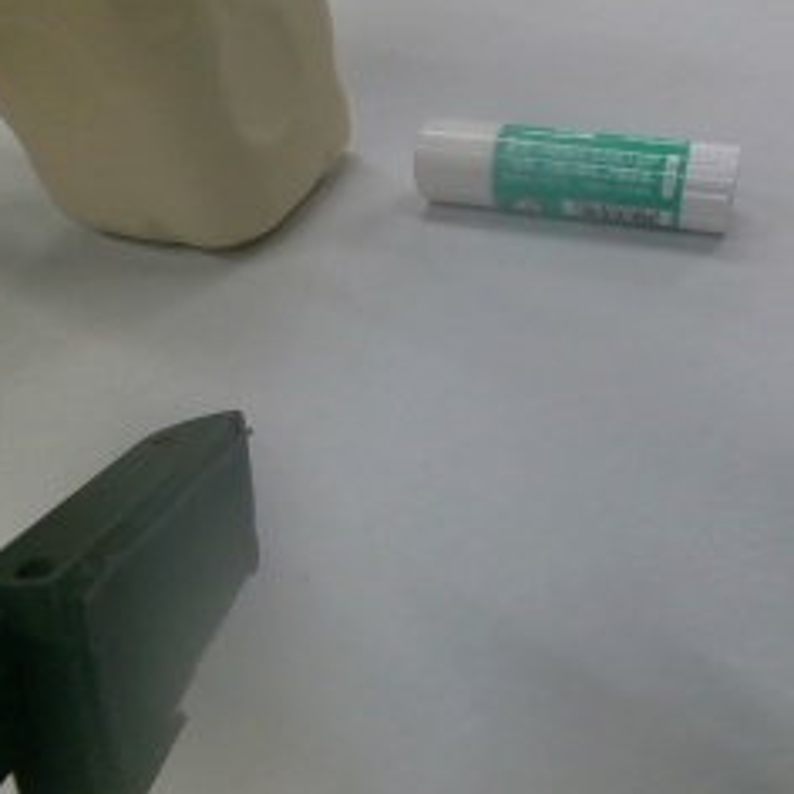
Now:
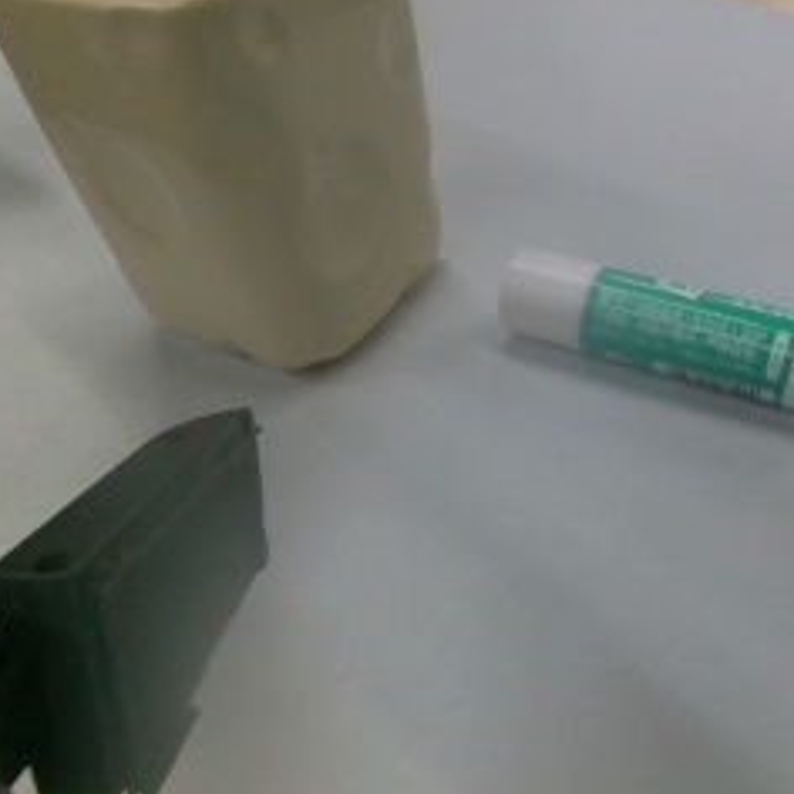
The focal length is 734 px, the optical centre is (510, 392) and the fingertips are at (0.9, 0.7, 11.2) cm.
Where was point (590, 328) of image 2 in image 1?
[502, 177]
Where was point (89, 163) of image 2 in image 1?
out of view
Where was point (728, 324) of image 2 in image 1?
[624, 156]
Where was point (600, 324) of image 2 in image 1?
[510, 172]
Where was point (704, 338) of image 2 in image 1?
[605, 170]
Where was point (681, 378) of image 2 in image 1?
[587, 215]
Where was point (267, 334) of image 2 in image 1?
[194, 215]
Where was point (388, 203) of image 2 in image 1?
[300, 77]
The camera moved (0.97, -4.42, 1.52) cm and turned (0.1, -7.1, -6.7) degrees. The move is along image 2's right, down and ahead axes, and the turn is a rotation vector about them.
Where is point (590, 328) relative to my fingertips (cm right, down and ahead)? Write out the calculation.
Match in image 1: (502, 177)
Lens distortion: small
Corrected for the turn = (502, 177) rotated by (-0.1, 7.1, 6.7) degrees = (618, 182)
Shift in y = 182 - 328 = -146 px
Pixels from centre = 182 - 392 = -210 px
Depth = (focal length * move down - pixels from centre * move ahead) / shift = (734 * (-4.42) - (-210) * 1.52) / (-146) = (-3244.28 - (-319.2)) / (-146) = -2925.08 / (-146) = 20.0 cm
Right of the camera = (x - centre x) * depth / focal length = (590 - 510) * 20.0 / 734 = 2.2 cm
Down from the camera = (y - centre y) * depth / focal length = (328 - 392) * 20.0 / 734 = -1.7 cm
From the fingertips = (right, down, depth) - fingertips = (2.2, -1.7, 20.0) - (0.9, 0.7, 11.2) = (1.3, -2.4, 8.8) cm
Would closing now pinch that exact spot? no
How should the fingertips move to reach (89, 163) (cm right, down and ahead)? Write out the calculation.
Match in image 1: out of view, so can't triangulate
Depth ~ 18.0 cm
Right of the camera = (x - centre x) * depth / focal length = (89 - 510) * 18.0 / 734 = -10.3 cm
Down from the camera = (y - centre y) * depth / focal length = (163 - 392) * 18.0 / 734 = -5.6 cm
From the fingertips = (right, down, depth) - fingertips = (-10.3, -5.6, 18.0) - (0.9, 0.7, 11.2) = (-11.2, -6.3, 6.8) cm
Would closing now pinch that exact spot? no
